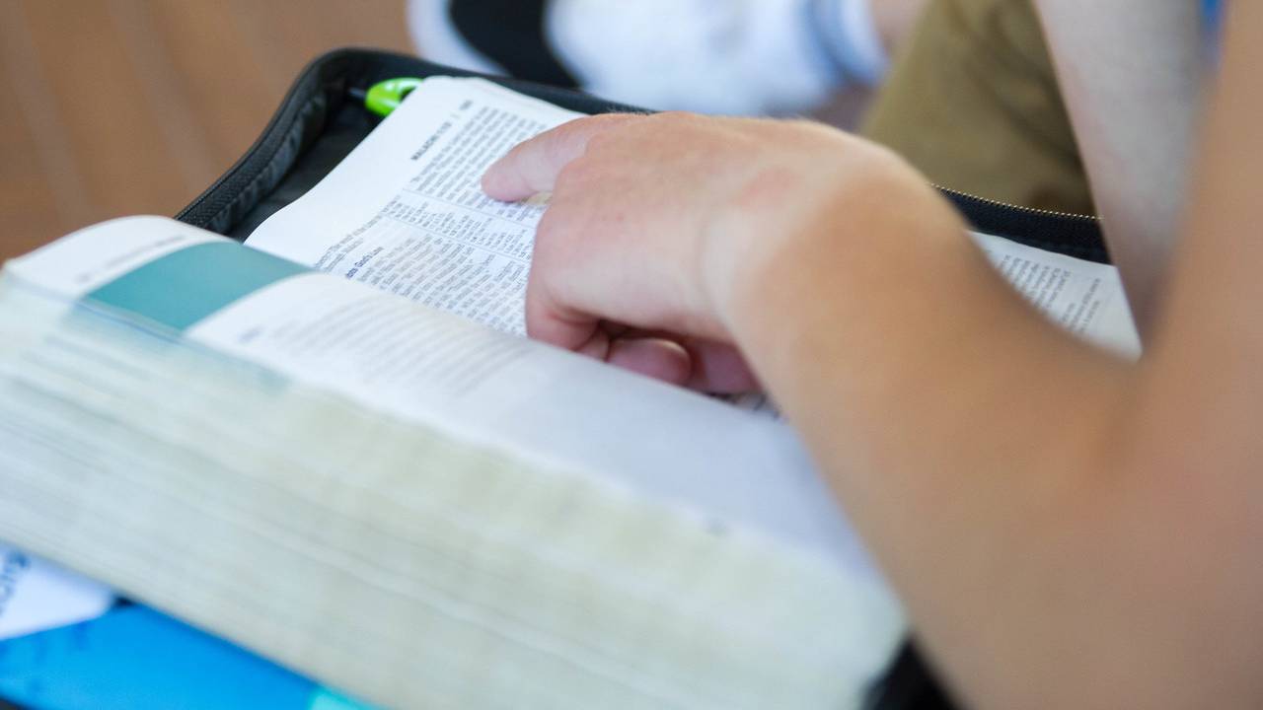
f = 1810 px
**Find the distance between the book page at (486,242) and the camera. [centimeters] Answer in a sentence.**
The camera is separated from the book page at (486,242) by 45.9 centimeters.

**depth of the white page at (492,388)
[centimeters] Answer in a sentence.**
The camera sees the white page at (492,388) at a depth of 35.1 centimeters.

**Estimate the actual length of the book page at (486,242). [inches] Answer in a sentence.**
The object referred to as the book page at (486,242) is roughly 8.7 inches long.

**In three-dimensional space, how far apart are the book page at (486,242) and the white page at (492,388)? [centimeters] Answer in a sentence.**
The real-world distance between the book page at (486,242) and the white page at (492,388) is approximately 11.3 centimeters.

